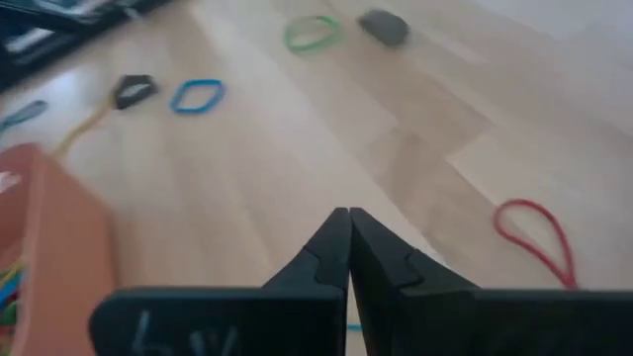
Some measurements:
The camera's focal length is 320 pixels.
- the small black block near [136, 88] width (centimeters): 5.1
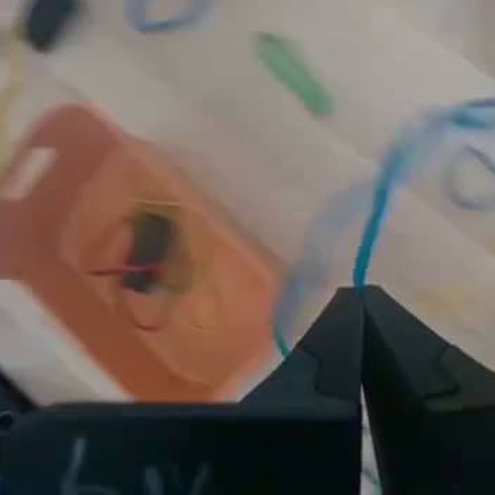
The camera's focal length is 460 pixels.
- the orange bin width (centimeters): 13.6
